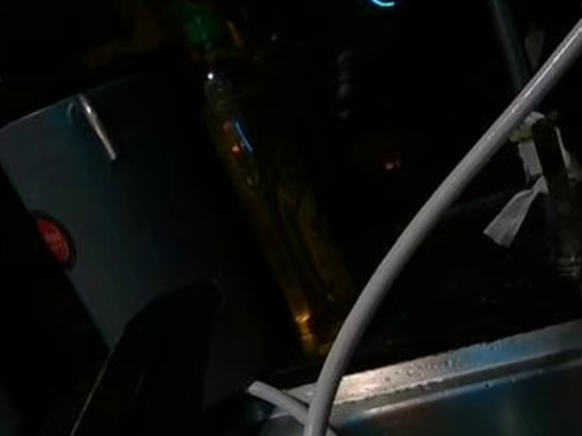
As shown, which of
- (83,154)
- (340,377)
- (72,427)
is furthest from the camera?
(83,154)

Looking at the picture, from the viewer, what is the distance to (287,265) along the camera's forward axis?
0.48 m

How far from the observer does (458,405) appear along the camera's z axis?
41.9 cm

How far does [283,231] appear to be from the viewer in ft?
1.53

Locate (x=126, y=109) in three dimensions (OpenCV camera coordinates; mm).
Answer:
(-108, -73, 432)

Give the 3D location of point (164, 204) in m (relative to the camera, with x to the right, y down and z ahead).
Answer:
(-0.088, -0.010, 0.454)

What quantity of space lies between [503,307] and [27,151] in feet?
1.13

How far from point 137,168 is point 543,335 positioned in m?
0.30

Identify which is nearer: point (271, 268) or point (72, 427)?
point (72, 427)

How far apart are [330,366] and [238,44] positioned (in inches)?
9.27

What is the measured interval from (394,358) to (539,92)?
0.723 feet

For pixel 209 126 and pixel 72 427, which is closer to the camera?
pixel 72 427

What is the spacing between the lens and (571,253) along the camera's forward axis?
431mm

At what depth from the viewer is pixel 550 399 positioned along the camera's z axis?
39.6 centimetres

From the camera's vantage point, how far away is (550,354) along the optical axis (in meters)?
0.40

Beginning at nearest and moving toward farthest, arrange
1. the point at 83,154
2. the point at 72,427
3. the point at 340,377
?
the point at 72,427 → the point at 340,377 → the point at 83,154

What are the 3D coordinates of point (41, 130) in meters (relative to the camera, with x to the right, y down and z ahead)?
(-0.160, -0.057, 0.424)

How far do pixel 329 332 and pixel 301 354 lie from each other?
0.03m

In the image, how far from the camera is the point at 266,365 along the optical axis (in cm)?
49.9

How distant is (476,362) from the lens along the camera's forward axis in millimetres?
423

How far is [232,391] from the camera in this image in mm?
484

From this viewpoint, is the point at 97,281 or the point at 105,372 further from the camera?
the point at 97,281

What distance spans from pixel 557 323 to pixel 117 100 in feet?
1.07
